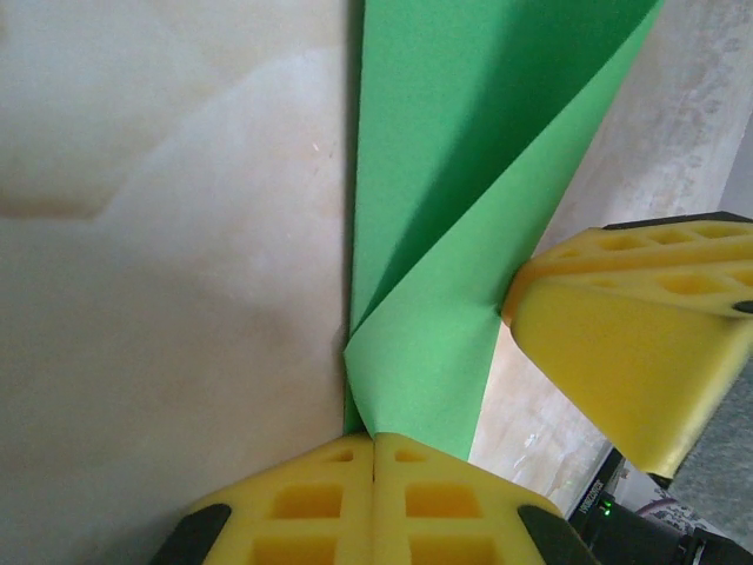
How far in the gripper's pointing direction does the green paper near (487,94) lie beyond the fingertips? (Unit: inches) 0.7 in
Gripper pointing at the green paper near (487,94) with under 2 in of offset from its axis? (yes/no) no
